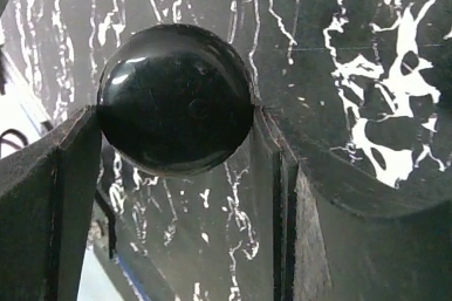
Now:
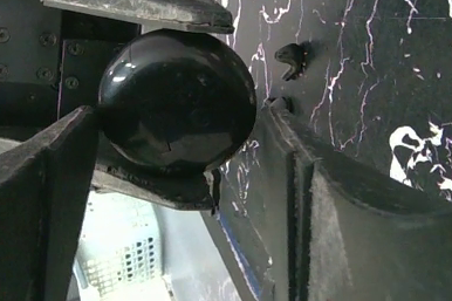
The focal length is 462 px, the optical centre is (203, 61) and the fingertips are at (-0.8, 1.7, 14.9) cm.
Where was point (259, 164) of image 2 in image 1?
[155, 201]
